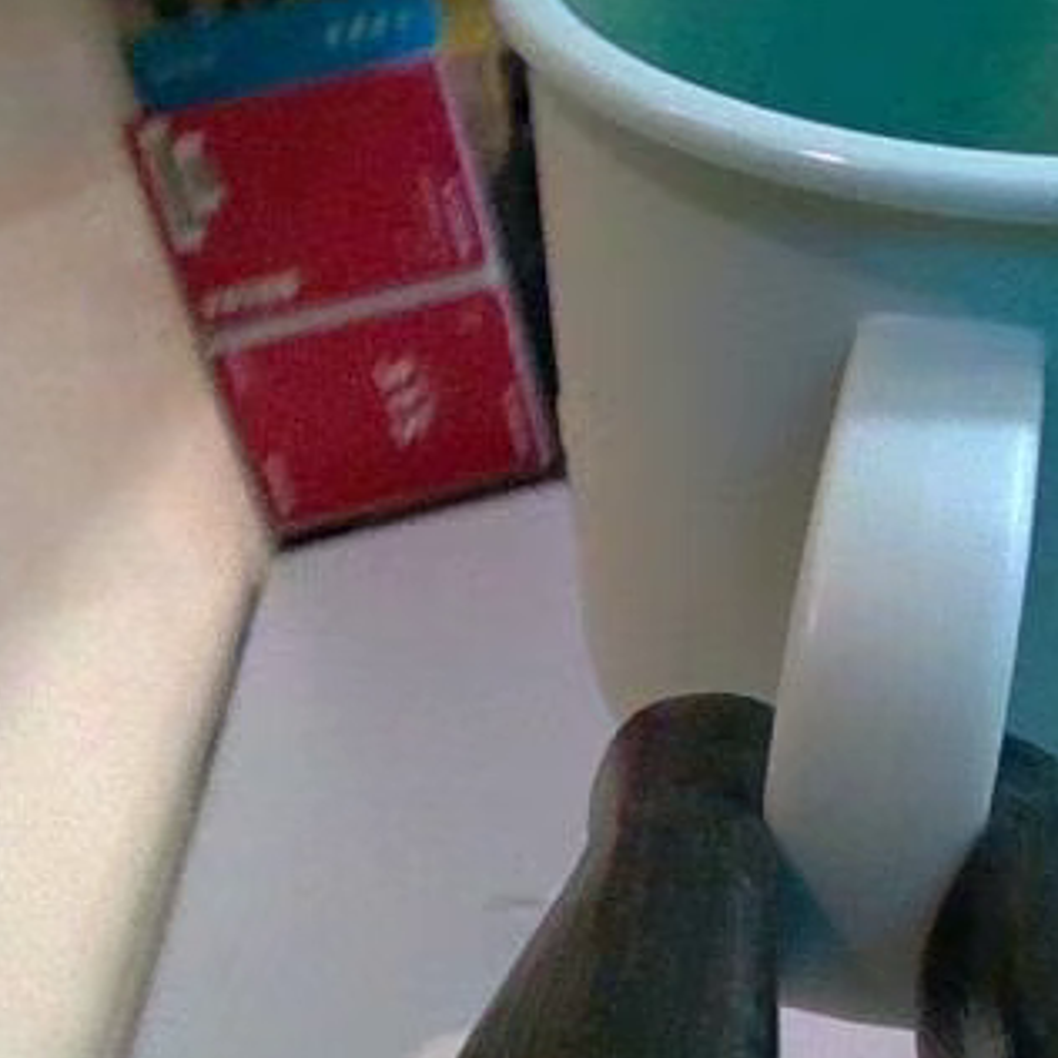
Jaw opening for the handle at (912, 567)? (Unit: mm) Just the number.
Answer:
12
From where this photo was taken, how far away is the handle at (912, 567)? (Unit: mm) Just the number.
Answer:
76
